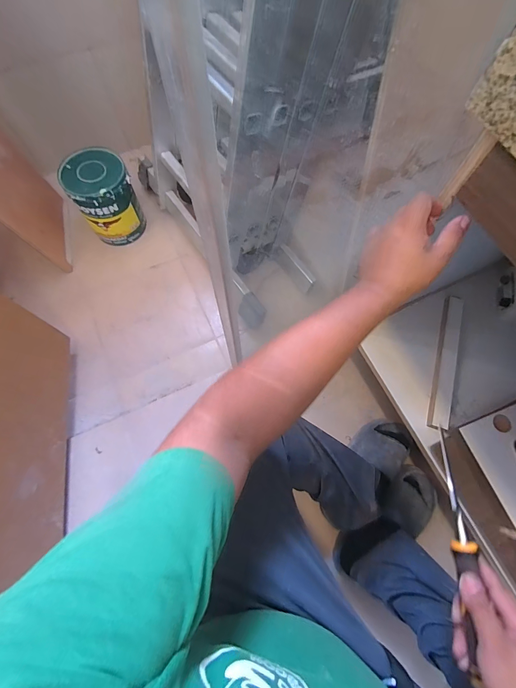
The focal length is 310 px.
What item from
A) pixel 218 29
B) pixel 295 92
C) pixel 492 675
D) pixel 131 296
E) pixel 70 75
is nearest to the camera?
pixel 492 675

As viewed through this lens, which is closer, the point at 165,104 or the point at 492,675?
the point at 492,675

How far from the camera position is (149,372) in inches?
35.15

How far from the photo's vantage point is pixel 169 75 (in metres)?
0.772

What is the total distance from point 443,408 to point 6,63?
4.933 ft

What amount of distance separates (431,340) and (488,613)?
0.536 metres

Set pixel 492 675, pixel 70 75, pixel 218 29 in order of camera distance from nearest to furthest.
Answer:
pixel 492 675 < pixel 218 29 < pixel 70 75

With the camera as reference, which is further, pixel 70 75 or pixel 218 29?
pixel 70 75

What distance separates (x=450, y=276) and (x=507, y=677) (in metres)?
0.728

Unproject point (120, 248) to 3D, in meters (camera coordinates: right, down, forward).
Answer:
(-0.452, -0.314, 1.030)

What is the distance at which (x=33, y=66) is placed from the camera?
99.4cm

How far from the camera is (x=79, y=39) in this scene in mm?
1075

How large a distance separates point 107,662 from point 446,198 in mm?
497

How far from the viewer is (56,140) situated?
1.119 metres

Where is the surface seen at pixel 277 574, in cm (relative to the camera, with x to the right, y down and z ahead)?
(2.4, 28.1, 38.1)

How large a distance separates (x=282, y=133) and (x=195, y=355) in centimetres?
58.4

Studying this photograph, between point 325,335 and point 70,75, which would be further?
point 70,75

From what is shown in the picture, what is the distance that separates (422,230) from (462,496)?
565 mm

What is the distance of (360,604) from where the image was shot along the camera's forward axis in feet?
2.337

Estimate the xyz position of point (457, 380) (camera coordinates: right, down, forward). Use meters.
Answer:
(0.447, 0.081, 0.699)

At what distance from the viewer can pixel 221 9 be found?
0.668 meters

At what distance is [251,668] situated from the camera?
20.8cm

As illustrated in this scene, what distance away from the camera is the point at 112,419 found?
84.6 centimetres
